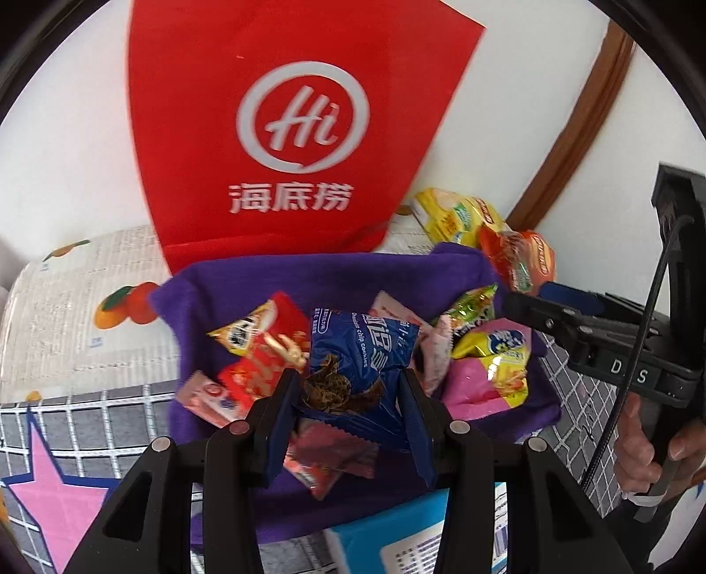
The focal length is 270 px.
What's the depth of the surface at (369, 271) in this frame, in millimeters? approx. 259 mm
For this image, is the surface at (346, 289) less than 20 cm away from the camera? nope
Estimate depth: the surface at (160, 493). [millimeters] approx. 42 mm
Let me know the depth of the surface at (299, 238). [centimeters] approx. 23.5 cm
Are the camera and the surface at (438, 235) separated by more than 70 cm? nope
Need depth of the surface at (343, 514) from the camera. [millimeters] approx. 127 mm
